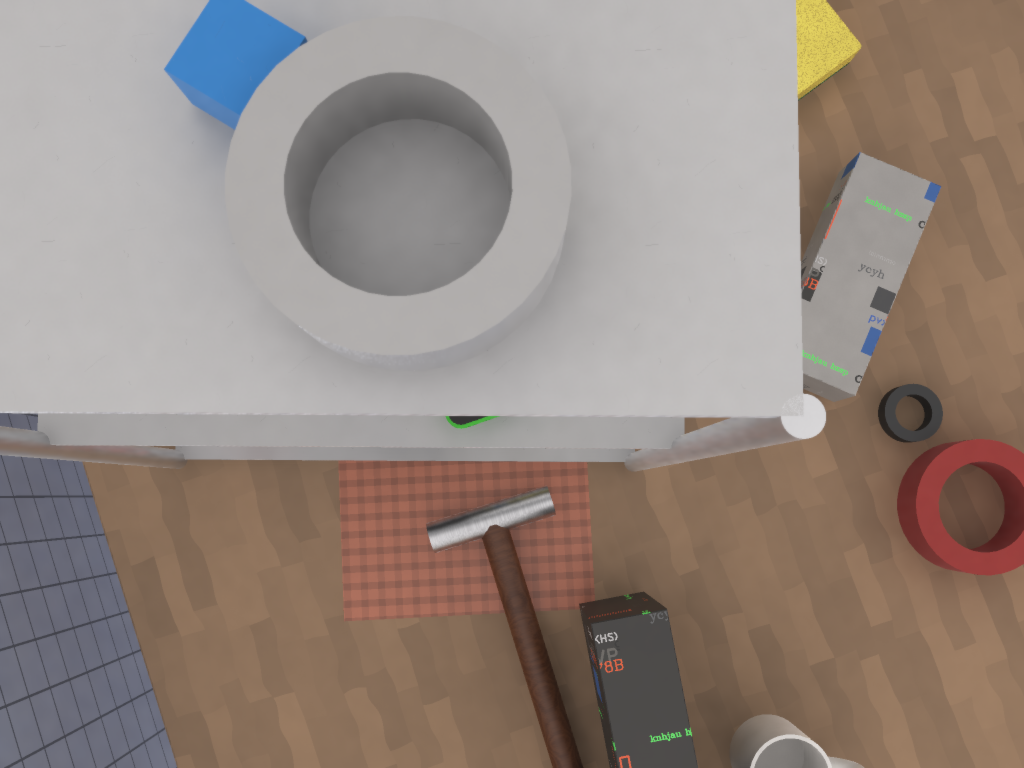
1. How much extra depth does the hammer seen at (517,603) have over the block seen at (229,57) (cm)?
58.0
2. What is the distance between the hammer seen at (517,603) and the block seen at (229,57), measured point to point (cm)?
66.1
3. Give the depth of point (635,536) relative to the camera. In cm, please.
100.9
